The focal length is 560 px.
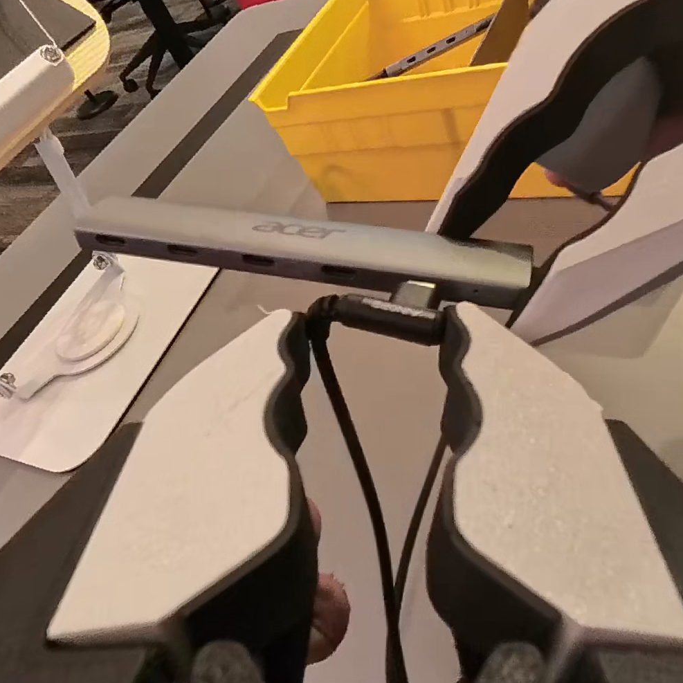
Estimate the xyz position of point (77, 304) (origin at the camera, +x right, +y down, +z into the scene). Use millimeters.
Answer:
(-228, -30, 504)

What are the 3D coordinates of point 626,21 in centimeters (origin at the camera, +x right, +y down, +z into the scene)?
(6.5, -7.2, 12.5)

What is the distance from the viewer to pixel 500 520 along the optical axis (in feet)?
0.238

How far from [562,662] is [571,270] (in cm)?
8.2

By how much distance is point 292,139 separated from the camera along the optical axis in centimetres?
42.2

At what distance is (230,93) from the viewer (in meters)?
0.712

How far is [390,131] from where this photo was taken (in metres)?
0.380

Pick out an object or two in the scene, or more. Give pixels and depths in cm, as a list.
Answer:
- black usb-c plug (385,315): 12.6 cm
- grey hub (284,245): 14.2 cm
- yellow bin (356,119): 38.0 cm

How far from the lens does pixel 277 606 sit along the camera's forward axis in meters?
0.071

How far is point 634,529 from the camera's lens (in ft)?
0.230

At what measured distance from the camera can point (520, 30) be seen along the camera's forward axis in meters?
0.449

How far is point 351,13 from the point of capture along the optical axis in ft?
1.613
